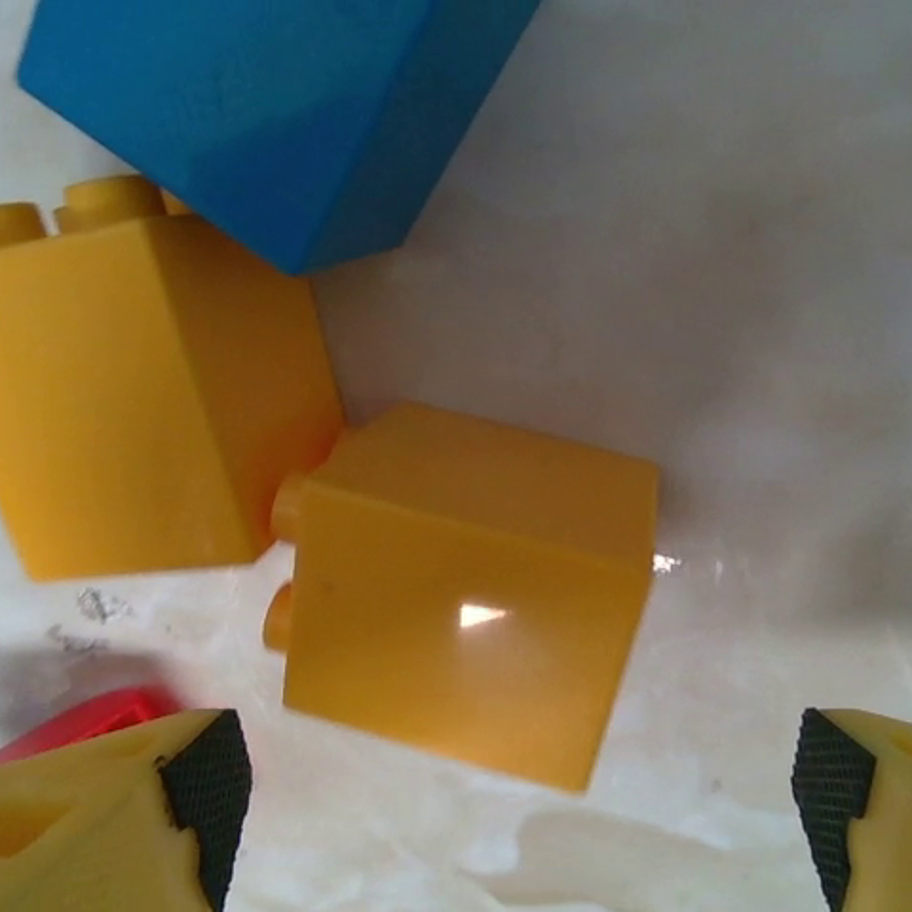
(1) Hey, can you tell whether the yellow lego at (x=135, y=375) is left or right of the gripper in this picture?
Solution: left
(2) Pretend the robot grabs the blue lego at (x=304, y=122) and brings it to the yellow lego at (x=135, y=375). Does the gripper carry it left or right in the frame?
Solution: left
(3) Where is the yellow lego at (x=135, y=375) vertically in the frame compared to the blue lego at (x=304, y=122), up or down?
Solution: down
